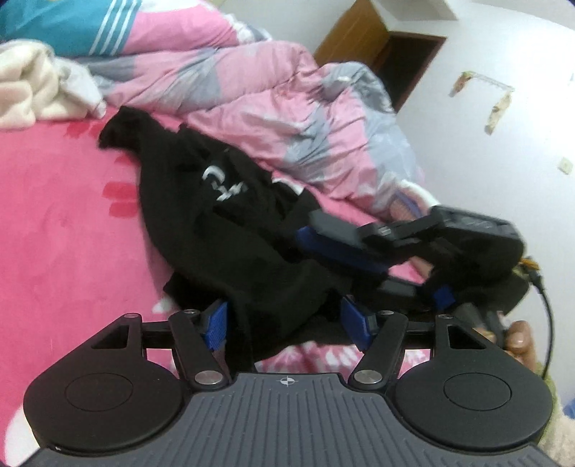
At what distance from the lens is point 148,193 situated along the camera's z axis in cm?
25.4

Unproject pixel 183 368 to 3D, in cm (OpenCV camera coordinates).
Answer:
(-2.9, 3.6, 6.4)

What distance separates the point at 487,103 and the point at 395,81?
3.337ft

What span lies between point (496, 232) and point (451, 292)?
0.05 meters

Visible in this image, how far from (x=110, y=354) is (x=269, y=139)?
587 mm

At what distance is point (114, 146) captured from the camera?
0.31m

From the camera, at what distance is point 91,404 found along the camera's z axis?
4.2cm

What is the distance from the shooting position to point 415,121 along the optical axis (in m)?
1.79

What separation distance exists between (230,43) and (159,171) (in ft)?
1.80

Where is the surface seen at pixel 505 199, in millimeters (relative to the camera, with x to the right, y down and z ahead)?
(1230, -217, 1151)

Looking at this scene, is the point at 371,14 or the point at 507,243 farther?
the point at 371,14

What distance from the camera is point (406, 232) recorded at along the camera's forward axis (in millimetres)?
135

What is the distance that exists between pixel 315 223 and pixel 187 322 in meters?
0.08

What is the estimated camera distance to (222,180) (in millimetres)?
380

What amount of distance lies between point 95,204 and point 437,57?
2.52m

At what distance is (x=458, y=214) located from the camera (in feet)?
0.45

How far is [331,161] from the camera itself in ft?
2.13

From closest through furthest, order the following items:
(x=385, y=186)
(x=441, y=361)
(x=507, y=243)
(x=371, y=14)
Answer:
(x=441, y=361) < (x=507, y=243) < (x=385, y=186) < (x=371, y=14)

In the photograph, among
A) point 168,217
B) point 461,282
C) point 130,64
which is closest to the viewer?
point 461,282

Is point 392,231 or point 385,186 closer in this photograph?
point 392,231

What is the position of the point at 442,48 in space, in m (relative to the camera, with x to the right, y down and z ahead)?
(1.320, -1.623, 1.599)

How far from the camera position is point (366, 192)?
72.9cm

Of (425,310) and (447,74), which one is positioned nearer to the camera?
(425,310)
